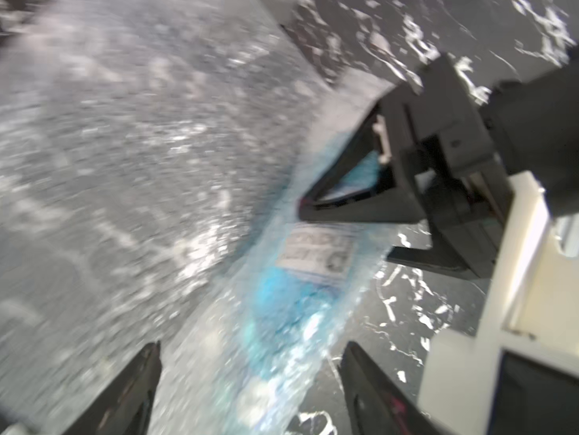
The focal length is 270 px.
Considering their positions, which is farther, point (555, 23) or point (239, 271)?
point (555, 23)

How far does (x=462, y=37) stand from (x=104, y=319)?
39.2 centimetres

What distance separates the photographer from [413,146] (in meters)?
0.119

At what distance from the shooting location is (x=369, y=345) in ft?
0.755

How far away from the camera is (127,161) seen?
6.61 inches

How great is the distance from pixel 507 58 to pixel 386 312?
28.2 cm

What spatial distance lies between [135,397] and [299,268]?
0.377 feet

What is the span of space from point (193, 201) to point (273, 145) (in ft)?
0.243

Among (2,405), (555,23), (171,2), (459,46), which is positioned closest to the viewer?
(2,405)

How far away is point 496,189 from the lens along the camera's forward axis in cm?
10.6

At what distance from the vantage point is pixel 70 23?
0.157 m

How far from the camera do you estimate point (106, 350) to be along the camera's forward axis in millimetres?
160

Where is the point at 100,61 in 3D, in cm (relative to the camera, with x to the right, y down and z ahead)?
(-13.0, -10.1, 16.3)

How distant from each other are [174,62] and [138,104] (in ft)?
0.132

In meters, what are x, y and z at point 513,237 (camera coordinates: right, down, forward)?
(0.073, 0.006, 0.099)

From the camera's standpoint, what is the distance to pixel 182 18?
18.5 cm

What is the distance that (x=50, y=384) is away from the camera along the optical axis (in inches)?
5.82

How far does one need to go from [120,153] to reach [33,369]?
13.6 cm

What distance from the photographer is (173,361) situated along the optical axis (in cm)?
17.4

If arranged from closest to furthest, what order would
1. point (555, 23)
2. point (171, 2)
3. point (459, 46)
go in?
point (171, 2)
point (459, 46)
point (555, 23)

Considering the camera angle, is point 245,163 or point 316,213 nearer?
point 316,213

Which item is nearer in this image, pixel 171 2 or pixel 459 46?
pixel 171 2

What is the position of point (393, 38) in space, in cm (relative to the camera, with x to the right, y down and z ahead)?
(9.4, -15.5, 25.5)
